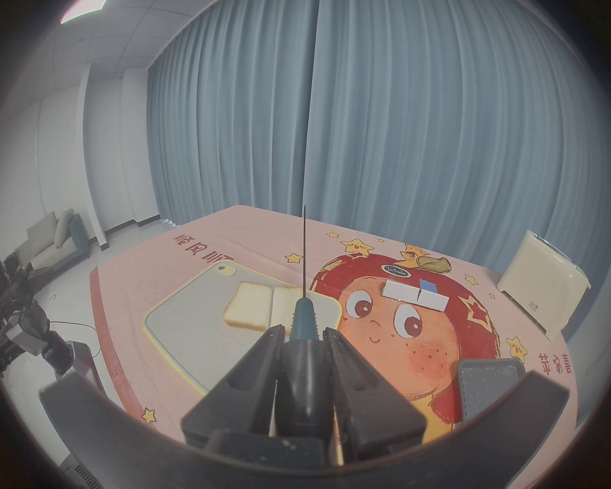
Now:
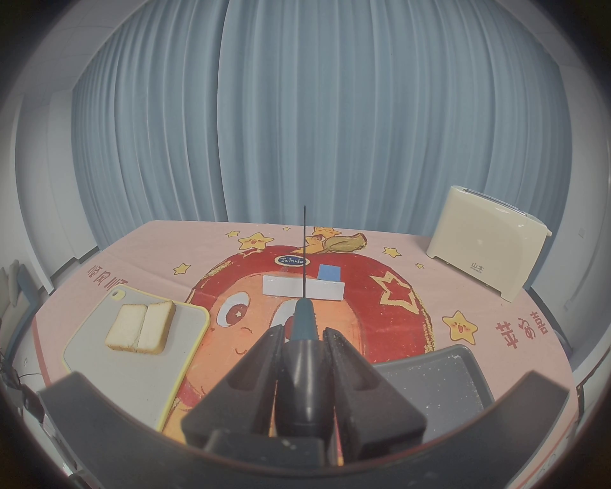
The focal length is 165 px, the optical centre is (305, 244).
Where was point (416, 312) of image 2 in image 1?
[490, 331]
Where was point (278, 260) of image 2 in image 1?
[384, 268]
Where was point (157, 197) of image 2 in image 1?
[232, 183]
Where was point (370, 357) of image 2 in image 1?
[464, 356]
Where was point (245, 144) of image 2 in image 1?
[331, 150]
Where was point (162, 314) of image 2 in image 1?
[293, 298]
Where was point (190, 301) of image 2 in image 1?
[315, 290]
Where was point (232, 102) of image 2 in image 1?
[323, 108]
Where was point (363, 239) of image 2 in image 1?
[448, 264]
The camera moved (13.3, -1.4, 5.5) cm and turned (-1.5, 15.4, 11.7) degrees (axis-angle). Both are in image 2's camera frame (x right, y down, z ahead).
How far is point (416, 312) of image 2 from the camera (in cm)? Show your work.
Match in image 1: (490, 331)
Lens distortion: too large to triangulate
Depth by eye ≈ 19.9 cm
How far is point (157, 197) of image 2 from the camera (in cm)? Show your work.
Match in image 1: (232, 183)
Lens distortion: too large to triangulate
Depth by eye ≈ 102.7 cm
